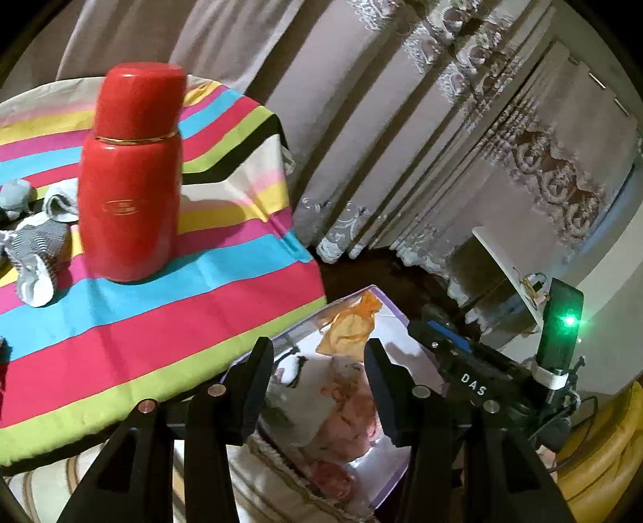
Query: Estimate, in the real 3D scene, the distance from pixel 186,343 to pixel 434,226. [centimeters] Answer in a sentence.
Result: As the crow flies, pixel 186,343 to pixel 434,226 is 172.0 cm.
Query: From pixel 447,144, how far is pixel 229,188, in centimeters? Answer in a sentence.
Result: The straight-line distance between pixel 447,144 and pixel 229,188 is 106.2 cm.
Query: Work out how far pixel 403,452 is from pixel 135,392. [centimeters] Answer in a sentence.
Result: In the real scene, pixel 403,452 and pixel 135,392 are separated by 35.0 cm, point to point.
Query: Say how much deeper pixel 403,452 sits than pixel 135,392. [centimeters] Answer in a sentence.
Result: The distance from the camera to pixel 403,452 minus the distance to pixel 135,392 comes out to 10.7 cm.
